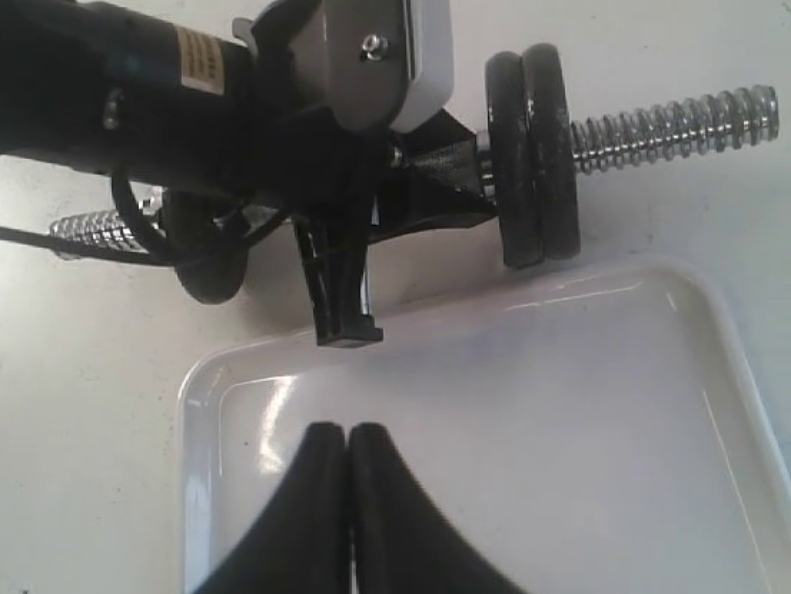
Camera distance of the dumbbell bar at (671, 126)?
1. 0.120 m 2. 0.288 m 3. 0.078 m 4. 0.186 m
2
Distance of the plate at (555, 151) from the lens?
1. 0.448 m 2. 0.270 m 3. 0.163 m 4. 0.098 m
2
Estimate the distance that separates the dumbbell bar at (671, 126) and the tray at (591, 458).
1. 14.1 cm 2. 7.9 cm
1
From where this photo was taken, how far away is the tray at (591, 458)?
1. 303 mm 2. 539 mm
1
